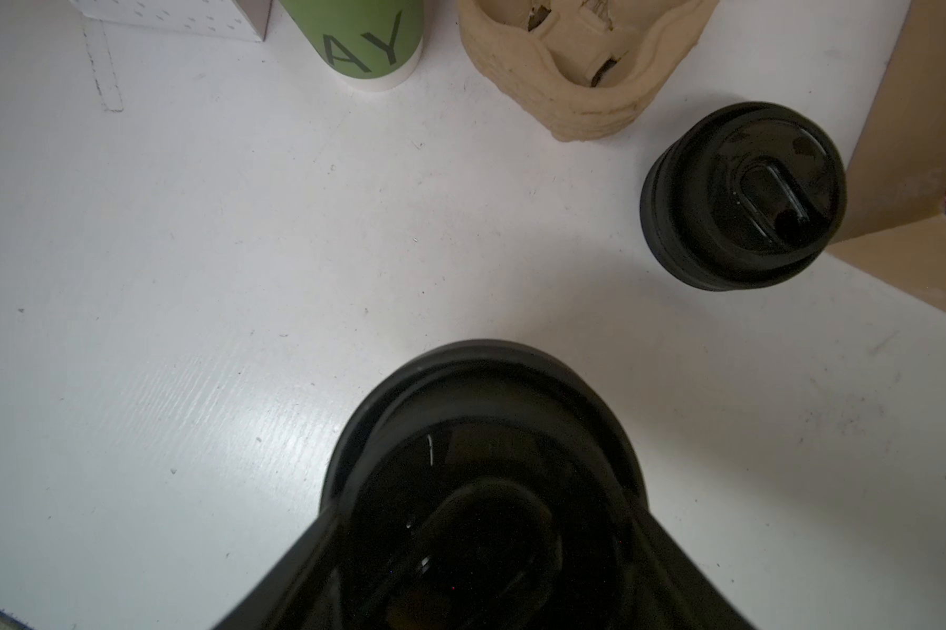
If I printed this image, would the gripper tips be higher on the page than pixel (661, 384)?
No.
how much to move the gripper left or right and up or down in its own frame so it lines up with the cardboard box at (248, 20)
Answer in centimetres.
Move 13.1 cm to the left and 13.4 cm up.
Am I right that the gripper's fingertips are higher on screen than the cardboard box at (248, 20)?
No.
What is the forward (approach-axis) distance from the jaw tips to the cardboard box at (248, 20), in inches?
7.4 in or so.
